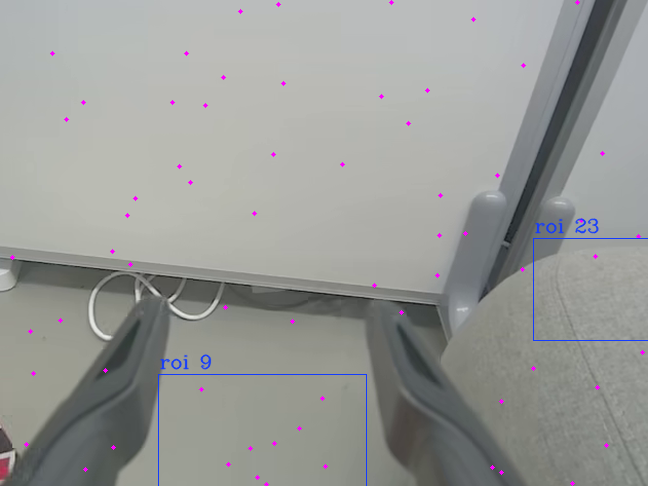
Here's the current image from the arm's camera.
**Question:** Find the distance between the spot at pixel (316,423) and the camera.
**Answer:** 594mm

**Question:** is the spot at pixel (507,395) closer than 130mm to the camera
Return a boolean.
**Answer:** false

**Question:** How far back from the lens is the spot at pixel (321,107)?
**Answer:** 570mm

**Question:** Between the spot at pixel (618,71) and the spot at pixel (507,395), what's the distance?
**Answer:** 412mm

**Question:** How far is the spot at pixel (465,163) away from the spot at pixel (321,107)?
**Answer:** 178mm

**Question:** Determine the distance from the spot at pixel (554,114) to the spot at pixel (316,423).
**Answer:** 440mm

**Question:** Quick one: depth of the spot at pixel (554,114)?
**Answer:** 575mm

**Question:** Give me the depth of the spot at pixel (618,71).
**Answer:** 542mm

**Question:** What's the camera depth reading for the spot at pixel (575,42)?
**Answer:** 531mm

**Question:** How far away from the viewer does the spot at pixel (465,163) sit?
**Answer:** 601mm

